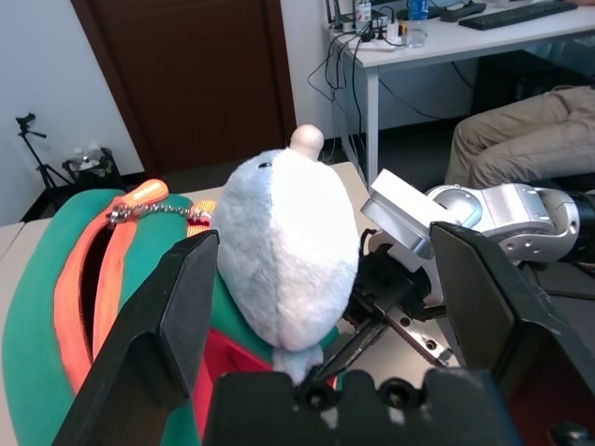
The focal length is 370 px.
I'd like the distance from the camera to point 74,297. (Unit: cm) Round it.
15 cm.

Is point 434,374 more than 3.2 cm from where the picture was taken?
Yes.

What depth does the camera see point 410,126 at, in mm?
2484 mm.

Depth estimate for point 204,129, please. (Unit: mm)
2301 mm.

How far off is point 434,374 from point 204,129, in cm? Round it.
240 cm.

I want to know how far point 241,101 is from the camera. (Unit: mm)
2234 mm.

